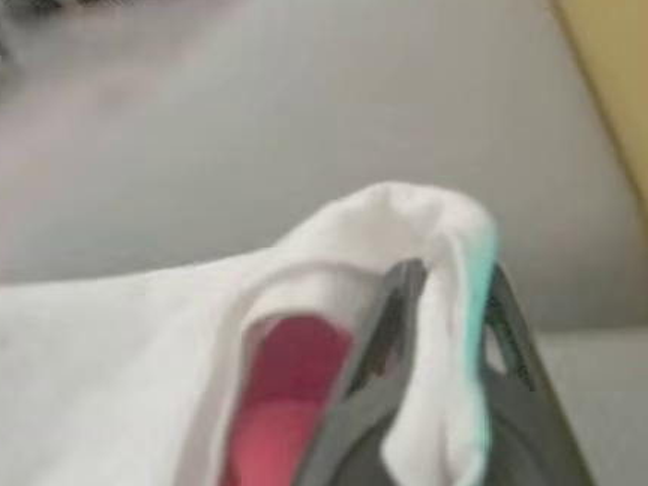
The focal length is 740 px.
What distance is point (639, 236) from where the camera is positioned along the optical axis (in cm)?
53.9

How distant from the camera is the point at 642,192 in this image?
0.580m

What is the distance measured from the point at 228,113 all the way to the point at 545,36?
0.403m

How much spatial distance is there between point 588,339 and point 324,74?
49.6 cm

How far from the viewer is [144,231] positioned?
23.86 inches

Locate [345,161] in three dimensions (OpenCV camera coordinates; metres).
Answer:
(0.019, -0.068, 0.617)

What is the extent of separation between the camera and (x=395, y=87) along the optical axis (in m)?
0.728

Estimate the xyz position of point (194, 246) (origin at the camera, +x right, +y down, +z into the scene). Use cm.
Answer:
(-9.6, 0.2, 57.6)

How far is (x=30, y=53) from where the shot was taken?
268.9 centimetres

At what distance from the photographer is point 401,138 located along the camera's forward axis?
63.2 cm

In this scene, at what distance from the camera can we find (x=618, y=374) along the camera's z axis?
0.337m

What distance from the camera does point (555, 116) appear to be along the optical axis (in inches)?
25.92

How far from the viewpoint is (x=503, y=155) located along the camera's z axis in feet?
1.952

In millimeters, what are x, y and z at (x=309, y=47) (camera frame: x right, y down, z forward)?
(-16, -235, 892)
